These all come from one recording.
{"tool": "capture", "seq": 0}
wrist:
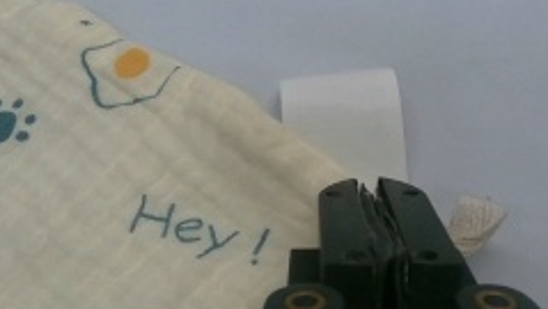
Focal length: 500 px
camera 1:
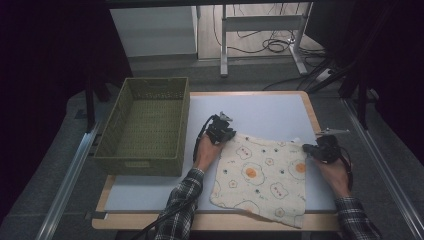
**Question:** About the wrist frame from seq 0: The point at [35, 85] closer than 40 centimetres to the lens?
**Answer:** yes

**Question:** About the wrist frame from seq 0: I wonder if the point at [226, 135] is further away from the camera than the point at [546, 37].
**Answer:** no

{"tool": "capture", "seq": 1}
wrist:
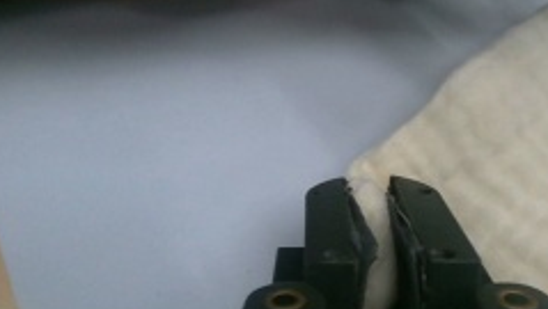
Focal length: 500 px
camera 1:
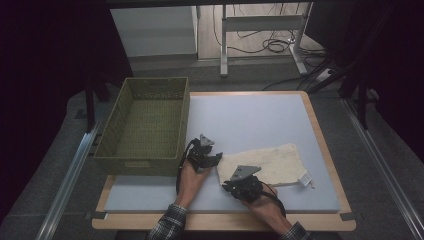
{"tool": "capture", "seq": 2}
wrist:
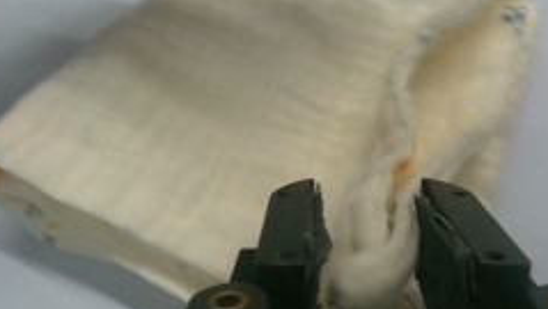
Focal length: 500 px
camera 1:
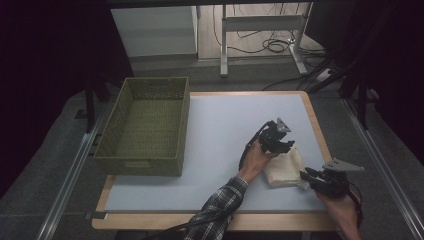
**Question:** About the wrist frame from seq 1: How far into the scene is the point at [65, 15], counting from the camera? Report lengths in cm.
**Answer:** 17.1 centimetres

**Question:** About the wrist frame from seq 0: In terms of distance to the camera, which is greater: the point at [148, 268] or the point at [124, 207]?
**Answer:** the point at [124, 207]

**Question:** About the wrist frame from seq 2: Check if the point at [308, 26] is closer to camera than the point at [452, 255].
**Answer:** no

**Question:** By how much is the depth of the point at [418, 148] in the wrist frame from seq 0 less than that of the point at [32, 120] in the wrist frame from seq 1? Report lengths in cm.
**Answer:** 2.5 centimetres

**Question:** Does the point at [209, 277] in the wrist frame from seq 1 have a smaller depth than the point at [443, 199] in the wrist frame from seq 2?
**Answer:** no

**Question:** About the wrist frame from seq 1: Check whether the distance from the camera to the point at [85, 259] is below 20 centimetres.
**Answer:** yes

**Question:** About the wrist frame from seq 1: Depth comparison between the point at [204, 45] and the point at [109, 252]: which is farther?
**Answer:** the point at [204, 45]

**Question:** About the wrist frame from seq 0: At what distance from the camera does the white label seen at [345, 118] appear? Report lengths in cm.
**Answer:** 13.1 centimetres

